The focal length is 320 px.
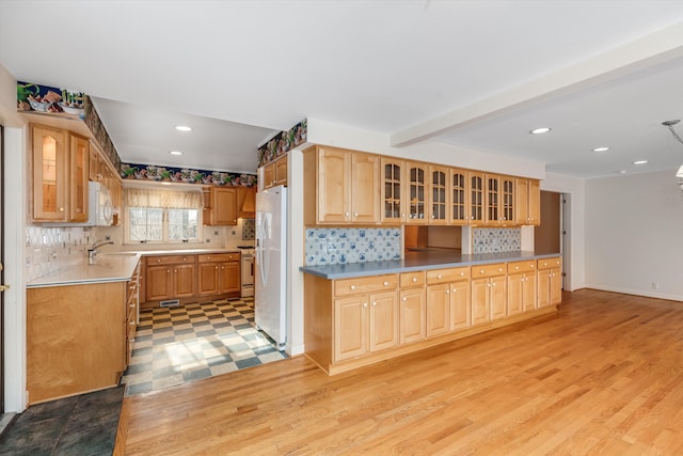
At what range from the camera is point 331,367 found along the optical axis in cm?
282

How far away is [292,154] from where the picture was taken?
10.8 feet

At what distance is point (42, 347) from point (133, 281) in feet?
3.57

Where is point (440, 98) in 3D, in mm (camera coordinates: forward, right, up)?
(2549, 781, 1022)

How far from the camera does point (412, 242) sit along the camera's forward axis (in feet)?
17.9

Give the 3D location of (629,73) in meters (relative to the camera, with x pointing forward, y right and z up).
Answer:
(1.87, 1.67, 0.90)

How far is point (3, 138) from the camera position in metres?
2.24

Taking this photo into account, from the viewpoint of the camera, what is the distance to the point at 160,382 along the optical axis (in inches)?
105

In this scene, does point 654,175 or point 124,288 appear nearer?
point 124,288

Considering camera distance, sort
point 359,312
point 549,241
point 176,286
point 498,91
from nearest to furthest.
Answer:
point 498,91 < point 359,312 < point 176,286 < point 549,241

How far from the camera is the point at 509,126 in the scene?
10.7ft

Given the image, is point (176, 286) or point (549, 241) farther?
point (549, 241)

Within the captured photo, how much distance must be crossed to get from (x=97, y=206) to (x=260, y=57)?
2215 mm

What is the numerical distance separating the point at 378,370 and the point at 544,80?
2612 millimetres

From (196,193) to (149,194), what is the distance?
2.53ft

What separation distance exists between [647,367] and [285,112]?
159 inches

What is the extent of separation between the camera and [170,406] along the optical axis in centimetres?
233

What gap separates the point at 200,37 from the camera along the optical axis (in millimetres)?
1729

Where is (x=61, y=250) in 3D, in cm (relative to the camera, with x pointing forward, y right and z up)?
(320, -278, -22)

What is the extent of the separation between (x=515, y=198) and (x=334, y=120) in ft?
10.8

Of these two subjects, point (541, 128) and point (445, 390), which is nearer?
point (445, 390)

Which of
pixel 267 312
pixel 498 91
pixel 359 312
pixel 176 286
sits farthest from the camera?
pixel 176 286

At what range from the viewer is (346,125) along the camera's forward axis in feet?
10.5
